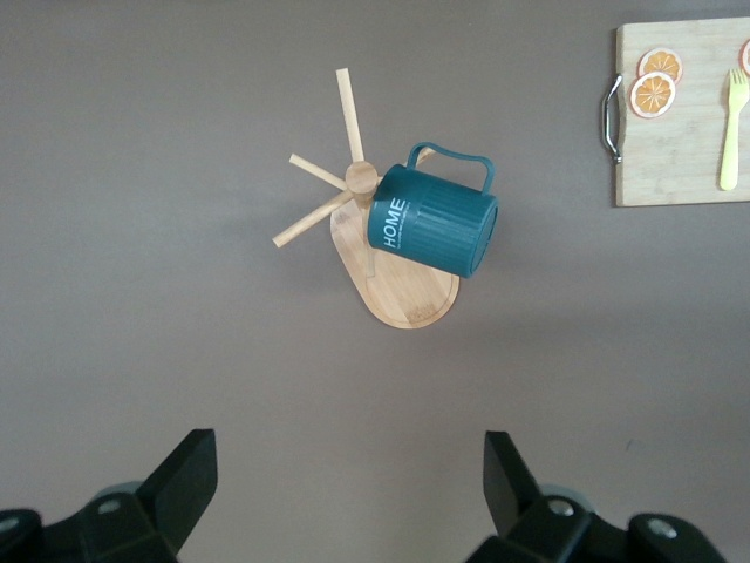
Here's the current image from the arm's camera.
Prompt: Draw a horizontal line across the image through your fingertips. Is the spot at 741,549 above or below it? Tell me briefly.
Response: In the image, the spot at 741,549 is below the fingertips.

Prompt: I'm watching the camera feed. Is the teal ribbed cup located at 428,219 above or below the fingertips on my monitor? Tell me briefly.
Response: The teal ribbed cup located at 428,219 appears above the fingertips in the picture.

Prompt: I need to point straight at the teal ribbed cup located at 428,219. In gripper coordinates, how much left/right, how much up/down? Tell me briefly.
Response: You'd move 5.1 centimetres right and 9.8 centimetres up.

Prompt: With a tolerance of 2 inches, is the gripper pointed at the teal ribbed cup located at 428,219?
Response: no

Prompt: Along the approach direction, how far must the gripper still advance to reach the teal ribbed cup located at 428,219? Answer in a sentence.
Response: The fingertips would draw level with the teal ribbed cup located at 428,219 after a forward move of 22.3 centimetres.

